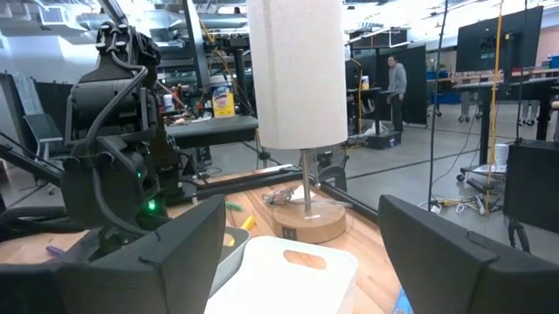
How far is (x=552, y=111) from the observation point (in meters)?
2.655

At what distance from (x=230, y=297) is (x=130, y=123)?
0.217 m

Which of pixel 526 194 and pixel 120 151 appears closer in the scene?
pixel 120 151

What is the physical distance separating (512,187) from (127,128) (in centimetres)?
265.1

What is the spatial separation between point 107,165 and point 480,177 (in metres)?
3.499

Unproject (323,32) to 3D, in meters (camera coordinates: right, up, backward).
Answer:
(0.067, 0.179, -0.398)

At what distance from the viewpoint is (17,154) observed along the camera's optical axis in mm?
612

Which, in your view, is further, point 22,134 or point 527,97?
point 22,134

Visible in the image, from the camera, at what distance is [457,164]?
354.8cm

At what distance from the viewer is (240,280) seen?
321 millimetres

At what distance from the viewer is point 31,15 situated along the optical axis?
185.87 inches

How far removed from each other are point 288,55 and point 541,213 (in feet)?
8.214

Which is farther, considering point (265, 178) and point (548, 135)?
point (548, 135)

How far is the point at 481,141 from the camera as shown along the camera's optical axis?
10.426 ft

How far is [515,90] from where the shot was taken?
237.7cm

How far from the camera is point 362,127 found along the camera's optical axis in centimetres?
532.3

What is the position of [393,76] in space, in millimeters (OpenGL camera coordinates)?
(1914, 1359, -4595)
